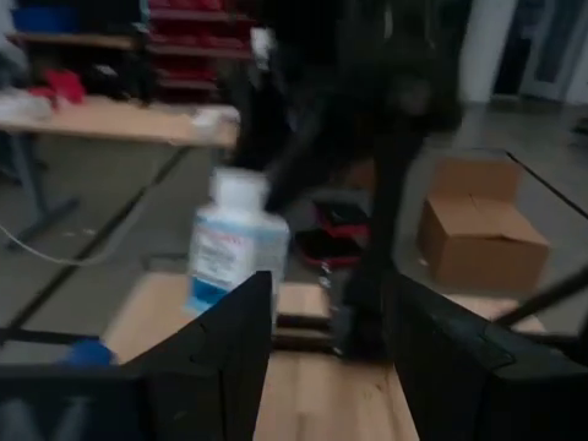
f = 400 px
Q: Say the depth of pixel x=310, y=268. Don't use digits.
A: Two hundred thirty-four centimetres
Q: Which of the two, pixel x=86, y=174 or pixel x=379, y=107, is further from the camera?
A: Pixel x=86, y=174
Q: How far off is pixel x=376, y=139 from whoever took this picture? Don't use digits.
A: Twenty-three centimetres
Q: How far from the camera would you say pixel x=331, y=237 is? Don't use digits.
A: Two hundred thirty-five centimetres
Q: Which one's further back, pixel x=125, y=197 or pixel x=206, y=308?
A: Pixel x=125, y=197
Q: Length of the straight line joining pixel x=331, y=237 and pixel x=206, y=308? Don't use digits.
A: Two hundred fourteen centimetres
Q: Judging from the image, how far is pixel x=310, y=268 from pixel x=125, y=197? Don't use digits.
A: One hundred sixty-seven centimetres
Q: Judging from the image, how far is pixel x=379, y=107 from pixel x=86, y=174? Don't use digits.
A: Three hundred seventy-three centimetres
